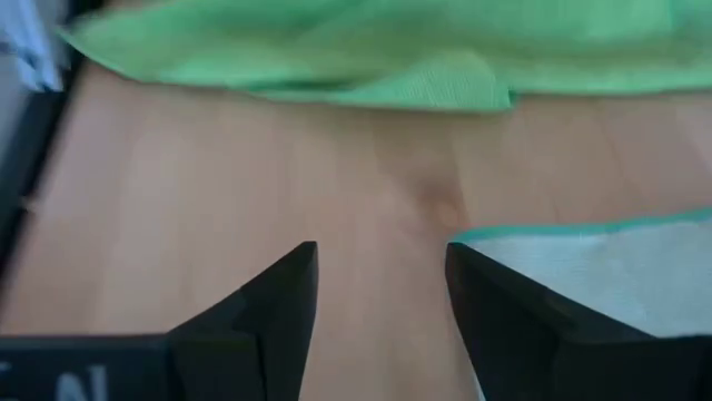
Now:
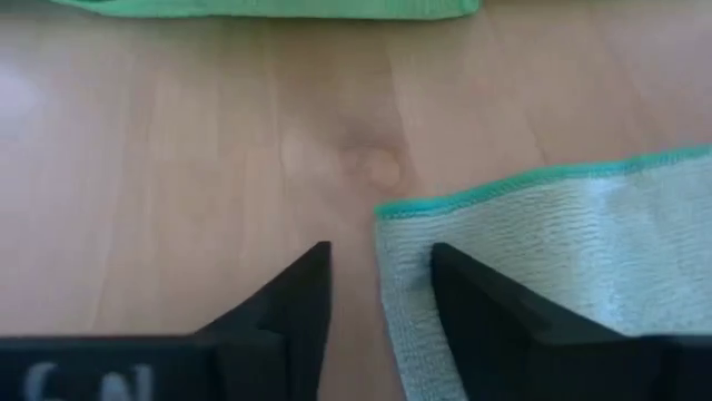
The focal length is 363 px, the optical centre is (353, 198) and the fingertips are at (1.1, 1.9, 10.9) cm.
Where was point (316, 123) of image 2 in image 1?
[403, 180]
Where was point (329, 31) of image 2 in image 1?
[412, 116]
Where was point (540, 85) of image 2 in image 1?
[555, 162]
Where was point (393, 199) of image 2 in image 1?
[453, 236]
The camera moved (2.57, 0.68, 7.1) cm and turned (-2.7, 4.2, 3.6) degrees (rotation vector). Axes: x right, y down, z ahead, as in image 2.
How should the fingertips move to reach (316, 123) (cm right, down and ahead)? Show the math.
In image 1: (403, 180)
Lens distortion: small
Without the rotation = (403, 180) rotated by (2.7, -4.2, -3.6) degrees = (374, 161)
Shift in x = 374 - 316 = 58 px
Pixels from centre = 374 - 353 = 21 px
Depth = (focal length * move right - pixels from centre * move ahead) / shift = (363 * 2.57 - 21 * 7.1) / 58 = (932.91 - 149.1) / 58 = 783.81 / 58 = 13.5 cm
Right of the camera = (x - centre x) * depth / focal length = (316 - 353) * 13.5 / 363 = -1.4 cm
Down from the camera = (y - centre y) * depth / focal length = (123 - 198) * 13.5 / 363 = -2.8 cm
Offset = (right, down, depth) - fingertips = (-1.4, -2.8, 13.5) - (1.1, 1.9, 10.9) = (-2.5, -4.7, 2.6) cm
If I closed now, would that point be between the fingertips? no
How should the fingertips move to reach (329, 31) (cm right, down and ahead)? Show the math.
In image 1: (412, 116)
Lens distortion: small
Without the rotation = (412, 116) rotated by (2.7, -4.2, -3.6) degrees = (380, 96)
Shift in y = 96 - 31 = 65 px
Pixels from centre = 96 - 198 = -102 px
Depth = (focal length * move down - pixels from centre * move ahead) / shift = (363 * 0.68 - (-102) * 7.1) / 65 = (246.84 - (-724.2)) / 65 = 971.04 / 65 = 14.9 cm
Right of the camera = (x - centre x) * depth / focal length = (329 - 353) * 14.9 / 363 = -1.0 cm
Down from the camera = (y - centre y) * depth / focal length = (31 - 198) * 14.9 / 363 = -6.9 cm
Offset = (right, down, depth) - fingertips = (-1.0, -6.9, 14.9) - (1.1, 1.9, 10.9) = (-2.1, -8.8, 4.0) cm
If I closed now, would that point be between the fingertips? no
